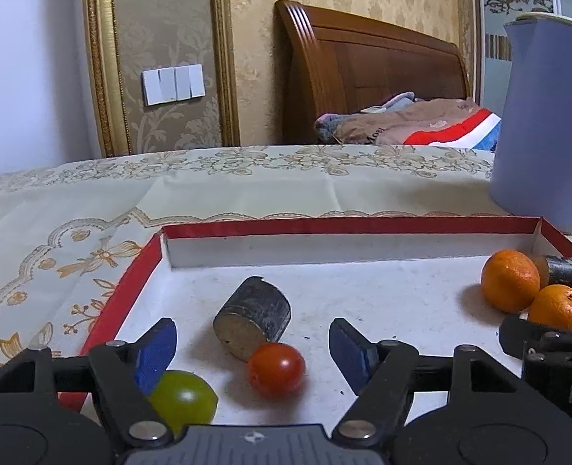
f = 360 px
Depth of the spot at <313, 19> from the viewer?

roughly 107 centimeters

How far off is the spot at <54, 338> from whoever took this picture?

roughly 18 centimeters

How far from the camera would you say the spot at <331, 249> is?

roughly 25 centimeters

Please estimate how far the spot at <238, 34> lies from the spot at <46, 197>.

roughly 80 centimeters

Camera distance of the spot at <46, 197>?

roughly 39 centimeters

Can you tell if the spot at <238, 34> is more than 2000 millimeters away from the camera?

no

